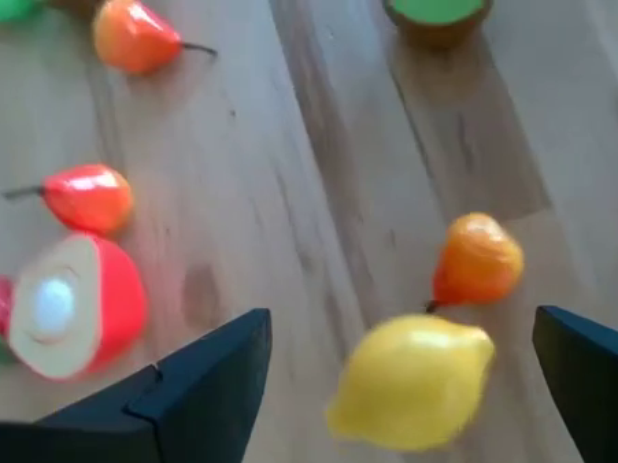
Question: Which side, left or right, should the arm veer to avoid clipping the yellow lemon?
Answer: left

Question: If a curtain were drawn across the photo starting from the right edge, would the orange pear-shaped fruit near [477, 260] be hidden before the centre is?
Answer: yes

